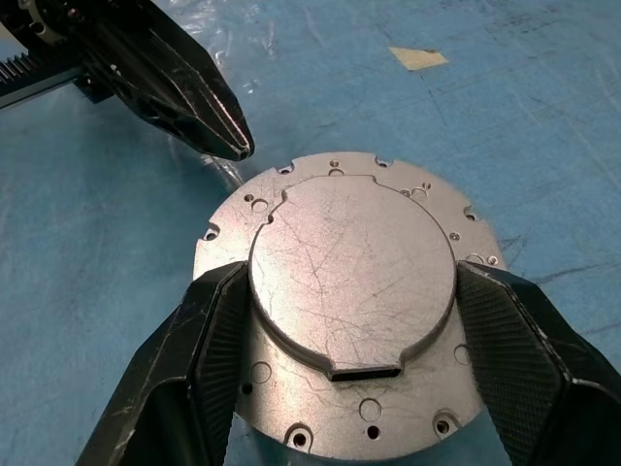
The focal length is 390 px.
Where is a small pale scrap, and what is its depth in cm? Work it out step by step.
Position in the image: (412, 58)
Opposite edges: (398, 58), (447, 62)
Span in the image = sqrt((447 - 398)^2 + (62 - 58)^2) = 49 px
Physical span: about 2.8 cm
Depth = focal length * physical span / span in the image = 390 * 2.8 / 49 = 22.3 cm
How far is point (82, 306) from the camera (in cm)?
14.2
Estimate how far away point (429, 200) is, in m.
0.113
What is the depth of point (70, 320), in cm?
13.9
